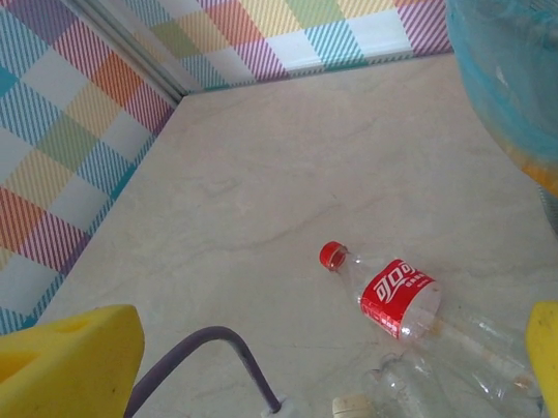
[INFO] the red cap aperture needed (centimetres): 2.7
[INFO] range to the red cap (centimetres): 44.2
[INFO] the bottle at pixel (394, 294) / the red cap at pixel (332, 255) distance (centimetres): 9.7
